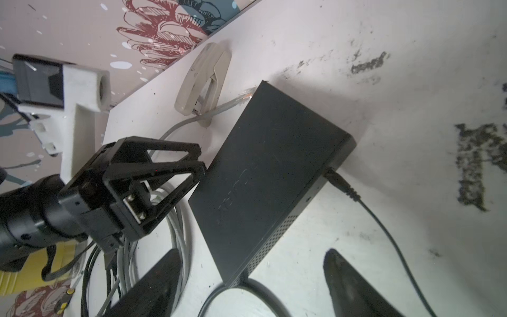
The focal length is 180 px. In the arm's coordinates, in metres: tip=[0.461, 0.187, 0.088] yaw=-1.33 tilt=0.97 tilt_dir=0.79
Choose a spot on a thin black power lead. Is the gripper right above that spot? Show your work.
Thin black power lead: pixel (330, 174)
Where the gripper would land: (303, 242)
Offset right in the picture ≈ 0.033 m
Offset up in the picture ≈ 0.046 m
Picture right, in the arm's axes = (cos(yaw), sin(yaw)) = (cos(-1.33), sin(-1.33)) = (0.238, -0.971)
Picture up, in the arm's axes = (-sin(yaw), cos(yaw)) = (0.971, 0.238)
Move = offset right × picture right + offset up × picture up = 0.033 × (0.238, -0.971) + 0.046 × (0.971, 0.238) = (0.053, -0.021) m
Target = tip + move = (0.461, 0.187) + (0.053, -0.021) = (0.514, 0.166) m
Length of the move = √(0.053² + (-0.021)²) = 0.057 m
Lined up (within 0.02 m)? 0.057 ≥ 0.02, so no
